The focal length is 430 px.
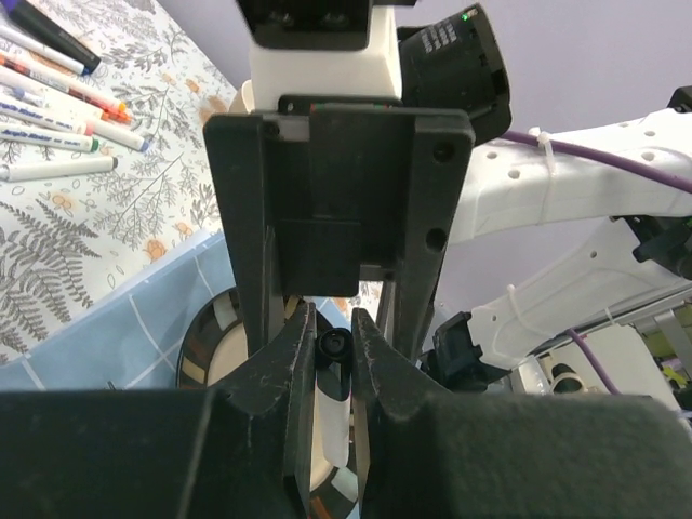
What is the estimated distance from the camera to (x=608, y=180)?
0.925 feet

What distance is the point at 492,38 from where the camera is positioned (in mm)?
209

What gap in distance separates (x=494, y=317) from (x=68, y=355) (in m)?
0.391

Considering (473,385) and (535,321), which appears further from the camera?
(473,385)

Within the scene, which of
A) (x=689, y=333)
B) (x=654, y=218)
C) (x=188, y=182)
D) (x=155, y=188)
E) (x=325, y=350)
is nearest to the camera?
(x=325, y=350)

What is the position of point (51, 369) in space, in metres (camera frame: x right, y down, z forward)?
(-0.179, 0.066, 0.261)

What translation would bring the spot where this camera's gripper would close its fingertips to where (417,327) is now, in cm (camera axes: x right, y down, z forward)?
(3.2, 0.7, 1.4)

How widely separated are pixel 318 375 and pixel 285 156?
7.6cm

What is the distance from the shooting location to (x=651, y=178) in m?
0.274

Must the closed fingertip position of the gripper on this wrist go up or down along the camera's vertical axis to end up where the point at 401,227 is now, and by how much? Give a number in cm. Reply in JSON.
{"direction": "up", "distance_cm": 3.1}

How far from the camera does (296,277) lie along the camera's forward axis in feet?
0.556

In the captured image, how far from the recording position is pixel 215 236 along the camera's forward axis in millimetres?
442

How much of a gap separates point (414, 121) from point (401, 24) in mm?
530

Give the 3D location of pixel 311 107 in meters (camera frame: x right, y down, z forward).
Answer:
(-0.009, -0.055, 0.149)

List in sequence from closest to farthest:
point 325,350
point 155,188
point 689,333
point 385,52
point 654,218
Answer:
point 325,350 → point 385,52 → point 654,218 → point 155,188 → point 689,333

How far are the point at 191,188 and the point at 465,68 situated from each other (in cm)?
32.5

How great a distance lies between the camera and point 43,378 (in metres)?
0.256

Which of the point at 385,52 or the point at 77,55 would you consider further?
the point at 77,55

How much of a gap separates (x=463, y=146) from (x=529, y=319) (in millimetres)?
341

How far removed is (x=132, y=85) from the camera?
0.458 metres

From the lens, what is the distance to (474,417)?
0.032 meters

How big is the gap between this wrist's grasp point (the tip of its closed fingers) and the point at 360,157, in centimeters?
5.6

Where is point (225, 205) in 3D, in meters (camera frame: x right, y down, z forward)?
(-0.039, -0.020, 0.147)

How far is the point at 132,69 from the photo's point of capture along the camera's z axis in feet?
1.547

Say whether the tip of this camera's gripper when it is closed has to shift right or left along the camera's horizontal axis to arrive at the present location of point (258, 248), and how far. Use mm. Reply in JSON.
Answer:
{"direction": "left", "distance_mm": 27}

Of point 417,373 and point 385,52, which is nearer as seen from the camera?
point 417,373

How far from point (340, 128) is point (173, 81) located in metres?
0.458
